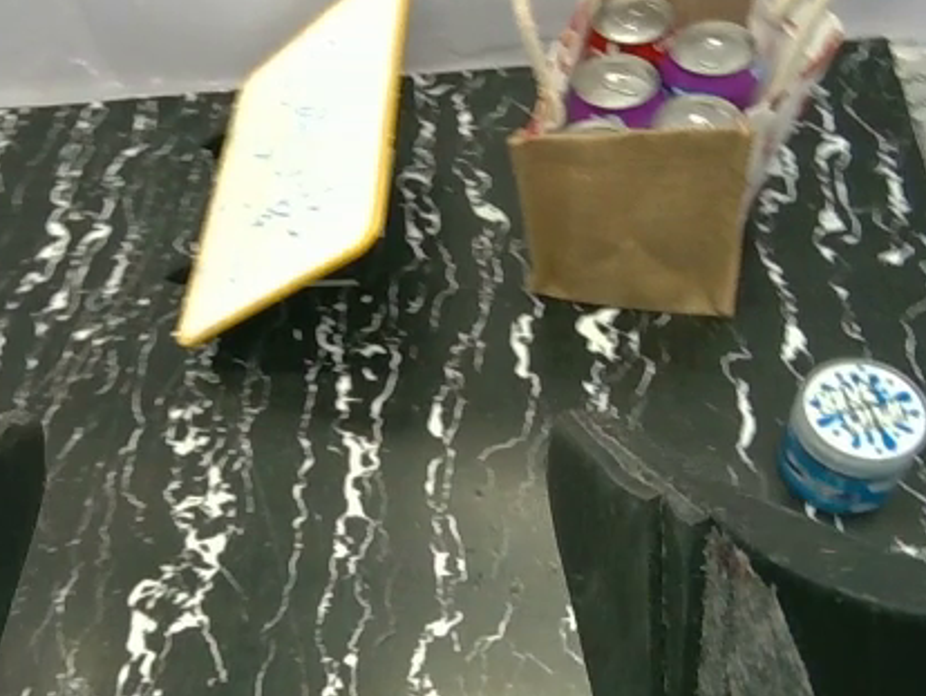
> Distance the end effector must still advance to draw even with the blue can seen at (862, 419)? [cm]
Only counting the approach direction, the blue can seen at (862, 419) is forward of the fingertip plane by 17.3 cm.
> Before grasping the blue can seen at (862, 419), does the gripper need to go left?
No
